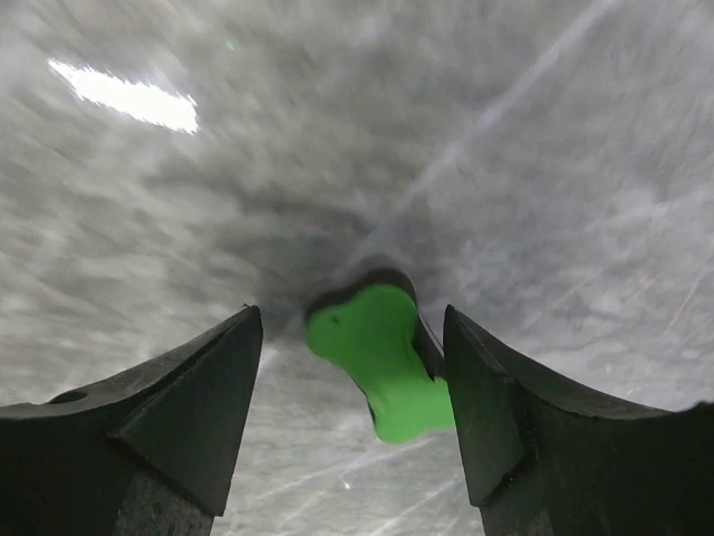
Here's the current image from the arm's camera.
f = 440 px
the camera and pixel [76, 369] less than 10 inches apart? yes
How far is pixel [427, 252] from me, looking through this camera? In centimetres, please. Seen from the camera, pixel [427, 252] lies at a depth of 14.8 centimetres.
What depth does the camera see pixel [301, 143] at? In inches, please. Relative to the camera, pixel [301, 143] sits at a depth of 4.9 inches.
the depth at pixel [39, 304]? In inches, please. In camera coordinates, pixel [39, 304] has a depth of 5.7 inches.
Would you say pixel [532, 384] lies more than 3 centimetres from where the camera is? yes
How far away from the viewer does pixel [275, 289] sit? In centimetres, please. Pixel [275, 289] is at a depth of 15.0 centimetres.
